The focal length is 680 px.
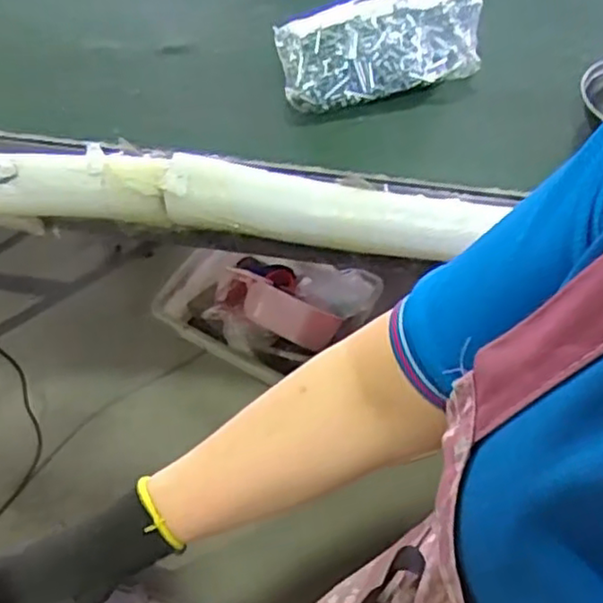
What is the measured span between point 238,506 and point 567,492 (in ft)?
0.785

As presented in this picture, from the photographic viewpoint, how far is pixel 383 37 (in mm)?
913

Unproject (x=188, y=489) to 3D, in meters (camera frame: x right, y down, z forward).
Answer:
(-0.067, 0.111, 0.396)

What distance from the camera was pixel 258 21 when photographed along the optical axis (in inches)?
43.44

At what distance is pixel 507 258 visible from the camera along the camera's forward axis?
1.014 ft

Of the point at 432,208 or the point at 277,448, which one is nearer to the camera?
the point at 277,448

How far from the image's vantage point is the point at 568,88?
0.938m

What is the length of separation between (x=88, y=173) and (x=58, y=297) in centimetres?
130.2

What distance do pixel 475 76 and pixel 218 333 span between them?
1.058 m

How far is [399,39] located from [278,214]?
30.7 centimetres

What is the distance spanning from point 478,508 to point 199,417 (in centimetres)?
151.6

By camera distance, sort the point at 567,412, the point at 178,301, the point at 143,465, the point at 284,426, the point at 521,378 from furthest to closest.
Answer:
1. the point at 178,301
2. the point at 143,465
3. the point at 284,426
4. the point at 521,378
5. the point at 567,412

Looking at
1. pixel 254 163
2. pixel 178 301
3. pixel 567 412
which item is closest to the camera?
pixel 567 412

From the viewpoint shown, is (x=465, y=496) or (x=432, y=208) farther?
(x=432, y=208)

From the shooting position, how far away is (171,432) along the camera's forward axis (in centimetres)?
165.7

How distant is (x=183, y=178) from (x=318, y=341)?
2.930 ft

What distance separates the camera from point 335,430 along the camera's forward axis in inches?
15.01

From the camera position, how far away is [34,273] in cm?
218.8

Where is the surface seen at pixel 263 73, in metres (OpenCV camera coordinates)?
(-0.056, -0.343, 1.077)

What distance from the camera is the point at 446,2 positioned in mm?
926

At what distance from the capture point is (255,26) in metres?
1.096

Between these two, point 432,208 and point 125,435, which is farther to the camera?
point 125,435

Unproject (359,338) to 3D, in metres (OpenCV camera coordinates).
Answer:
(0.035, 0.022, 0.400)
